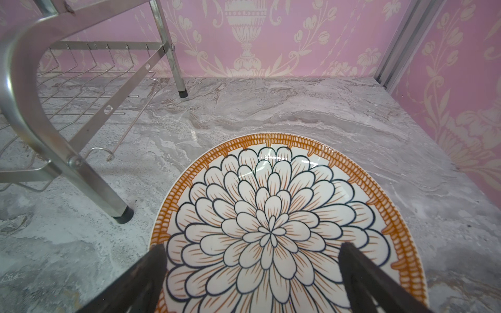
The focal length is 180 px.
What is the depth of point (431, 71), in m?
0.33
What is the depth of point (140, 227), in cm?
18.1
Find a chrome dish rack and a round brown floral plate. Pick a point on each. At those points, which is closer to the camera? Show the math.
Chrome dish rack: pixel (49, 150), depth ≈ 11.9 cm
Round brown floral plate: pixel (261, 211), depth ≈ 19.0 cm
Compare the depths: 11.9 < 19.0
Closer: chrome dish rack
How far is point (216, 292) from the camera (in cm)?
14.1
